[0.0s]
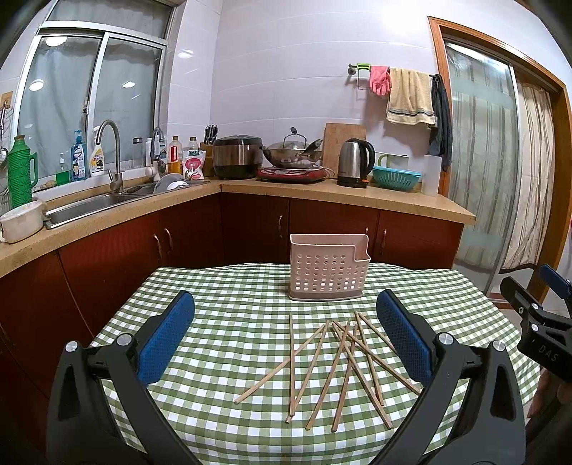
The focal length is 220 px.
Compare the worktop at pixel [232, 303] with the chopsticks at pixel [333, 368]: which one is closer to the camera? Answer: the chopsticks
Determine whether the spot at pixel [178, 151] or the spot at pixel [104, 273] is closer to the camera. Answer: the spot at pixel [104, 273]
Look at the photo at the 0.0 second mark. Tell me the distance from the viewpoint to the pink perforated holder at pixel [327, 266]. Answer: around 18 inches
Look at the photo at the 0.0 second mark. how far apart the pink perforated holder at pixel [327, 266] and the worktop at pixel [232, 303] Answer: around 9 inches
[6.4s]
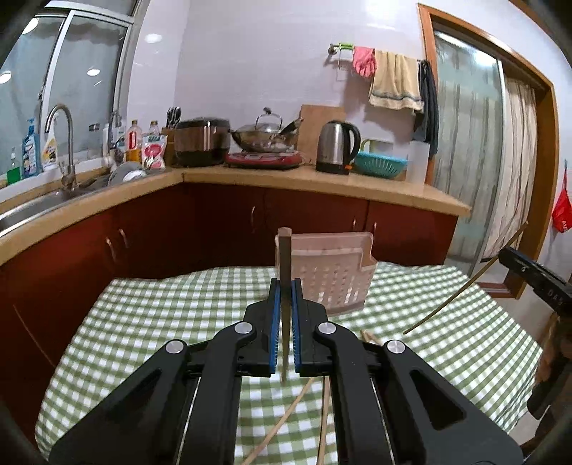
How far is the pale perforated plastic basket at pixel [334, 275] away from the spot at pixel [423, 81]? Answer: around 48 inches
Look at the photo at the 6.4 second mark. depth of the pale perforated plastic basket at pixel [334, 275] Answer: around 14 inches
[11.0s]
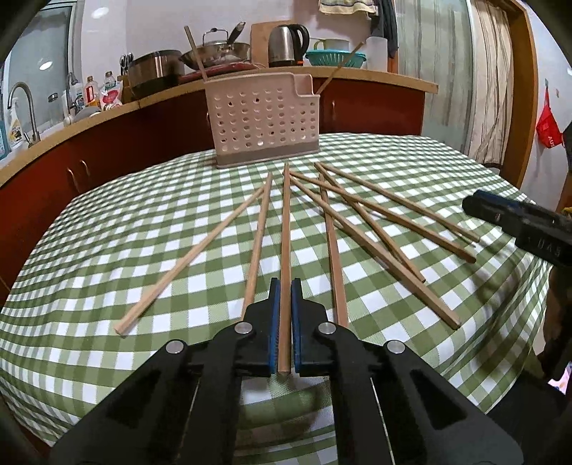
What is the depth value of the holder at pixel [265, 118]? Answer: around 12 inches
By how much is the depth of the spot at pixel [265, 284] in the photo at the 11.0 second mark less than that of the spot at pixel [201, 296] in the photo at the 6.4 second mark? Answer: 11 inches
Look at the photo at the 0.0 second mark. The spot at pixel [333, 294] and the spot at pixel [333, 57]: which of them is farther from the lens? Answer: the spot at pixel [333, 57]
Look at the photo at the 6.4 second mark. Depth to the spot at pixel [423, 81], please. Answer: around 32 inches
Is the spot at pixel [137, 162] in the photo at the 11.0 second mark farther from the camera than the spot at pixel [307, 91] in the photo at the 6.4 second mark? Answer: no
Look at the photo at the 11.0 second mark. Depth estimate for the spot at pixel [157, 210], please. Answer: around 10 inches
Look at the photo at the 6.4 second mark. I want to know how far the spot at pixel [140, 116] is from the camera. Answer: around 40 inches
